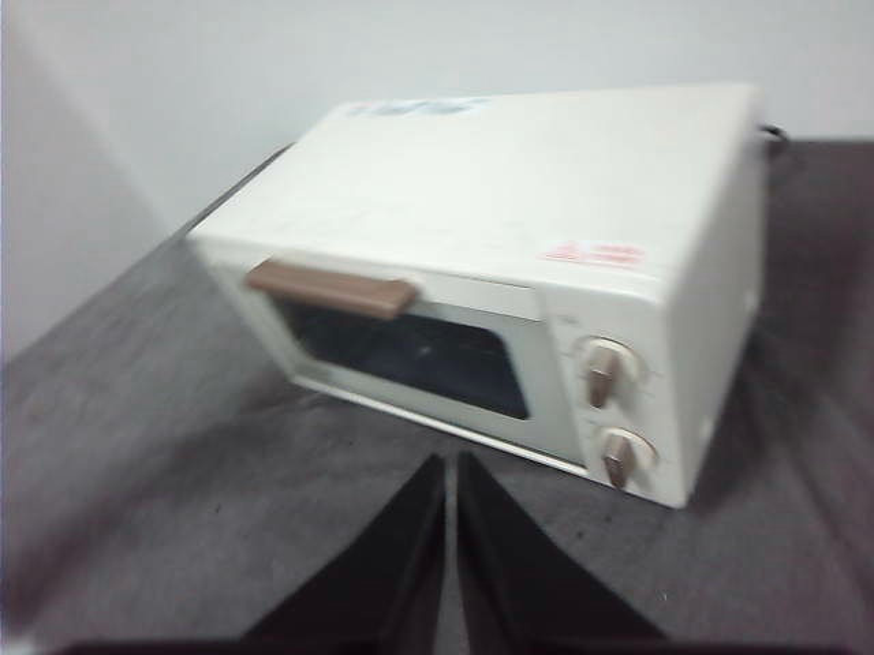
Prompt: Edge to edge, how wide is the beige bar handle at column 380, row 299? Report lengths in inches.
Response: 1 inch

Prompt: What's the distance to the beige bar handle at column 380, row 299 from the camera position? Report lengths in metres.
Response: 0.36 metres

